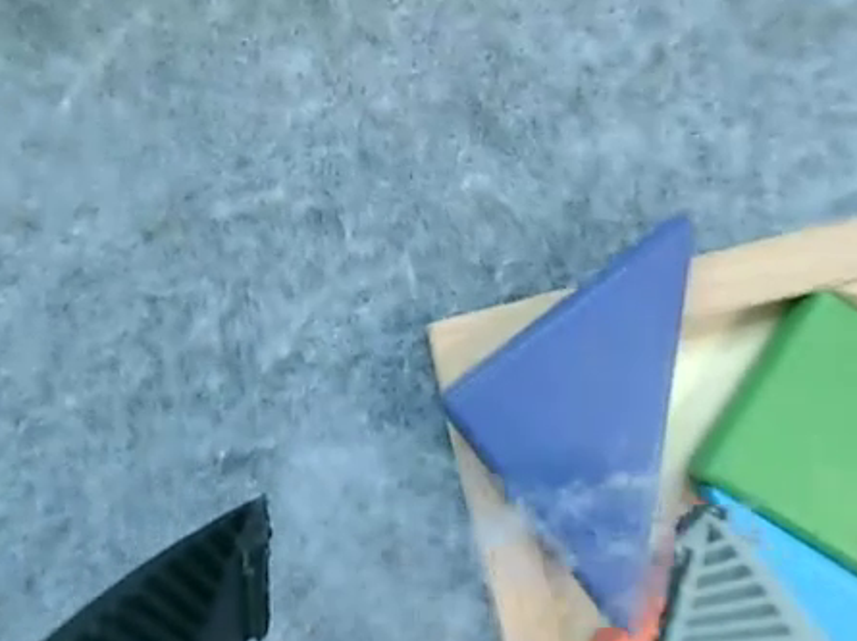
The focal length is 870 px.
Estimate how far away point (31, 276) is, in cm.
15.4
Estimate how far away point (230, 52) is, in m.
0.150
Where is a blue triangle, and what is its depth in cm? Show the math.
Position in the image: (561, 410)
Edge pixels: (446, 393), (665, 424)
Span in the image = sqrt((665 - 446)**2 + (424 - 393)**2) = 221 px
Actual span ~ 3.3 cm
Distance = focal length * actual span / span in the image = 870 * 3.3 / 221 = 13.0 cm
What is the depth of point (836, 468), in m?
0.139
